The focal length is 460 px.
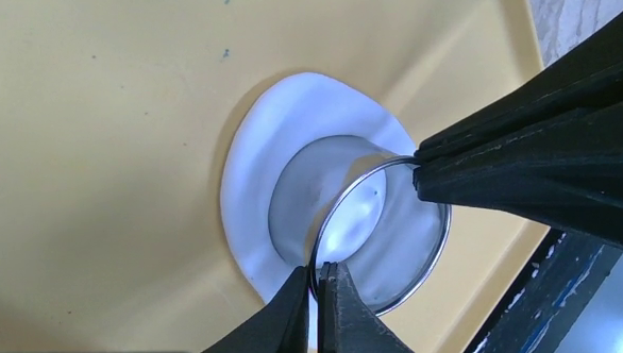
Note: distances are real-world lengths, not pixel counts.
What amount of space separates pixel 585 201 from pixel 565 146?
1.53 inches

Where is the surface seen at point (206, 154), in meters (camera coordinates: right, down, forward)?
(-0.032, -0.007, 0.145)

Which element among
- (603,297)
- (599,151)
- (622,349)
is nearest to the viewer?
(599,151)

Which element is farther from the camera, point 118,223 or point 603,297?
point 603,297

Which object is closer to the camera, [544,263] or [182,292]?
[182,292]

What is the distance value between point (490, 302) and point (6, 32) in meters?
0.27

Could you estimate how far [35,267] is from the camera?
0.13m

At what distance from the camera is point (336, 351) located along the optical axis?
0.265 feet

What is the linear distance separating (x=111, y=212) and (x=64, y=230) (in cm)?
1.2

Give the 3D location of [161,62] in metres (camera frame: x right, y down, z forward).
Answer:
(-0.041, -0.031, 0.130)

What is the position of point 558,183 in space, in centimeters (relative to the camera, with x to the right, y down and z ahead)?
(6.8, 0.2, 12.1)

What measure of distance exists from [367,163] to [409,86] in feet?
0.18

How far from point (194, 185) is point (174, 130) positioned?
0.74 inches

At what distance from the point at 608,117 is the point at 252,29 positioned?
100 millimetres

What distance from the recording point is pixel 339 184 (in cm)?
14.8

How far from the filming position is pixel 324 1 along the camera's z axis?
0.15 m

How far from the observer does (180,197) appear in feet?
0.47

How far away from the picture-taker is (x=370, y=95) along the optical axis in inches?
6.95

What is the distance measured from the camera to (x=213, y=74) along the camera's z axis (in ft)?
0.46

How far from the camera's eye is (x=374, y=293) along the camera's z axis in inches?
6.60

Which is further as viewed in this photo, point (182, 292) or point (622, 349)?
point (622, 349)

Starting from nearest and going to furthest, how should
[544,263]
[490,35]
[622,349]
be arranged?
[490,35] → [544,263] → [622,349]

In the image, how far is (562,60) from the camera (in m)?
0.11
